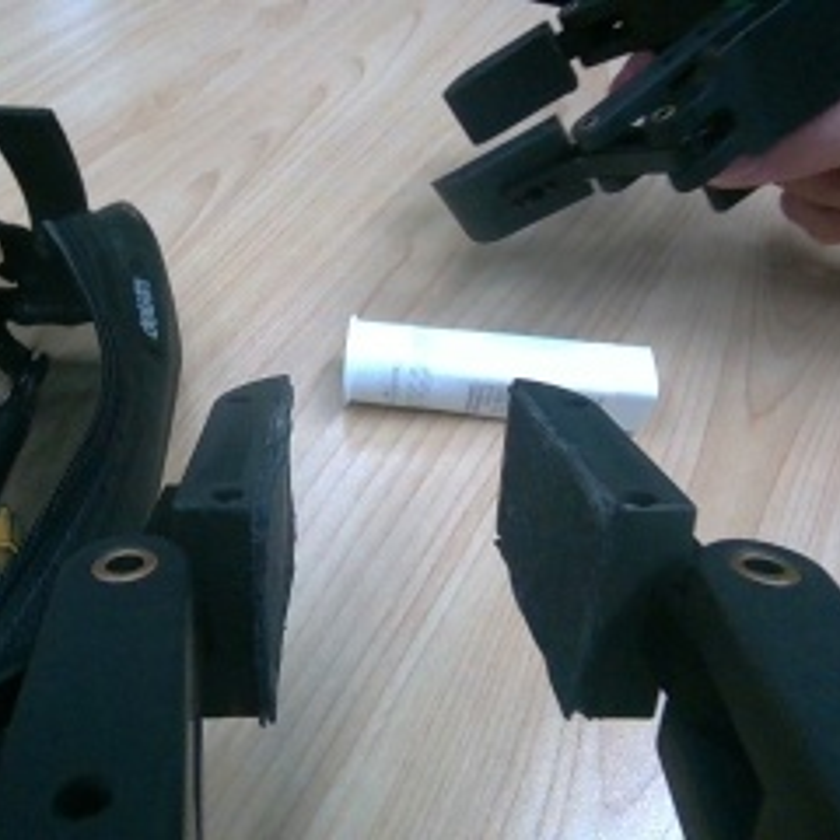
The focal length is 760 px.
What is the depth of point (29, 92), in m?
0.36
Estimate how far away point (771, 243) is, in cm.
28.1
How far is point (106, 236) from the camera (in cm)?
18.3
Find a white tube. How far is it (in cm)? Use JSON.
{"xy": [414, 365], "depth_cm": 21.7}
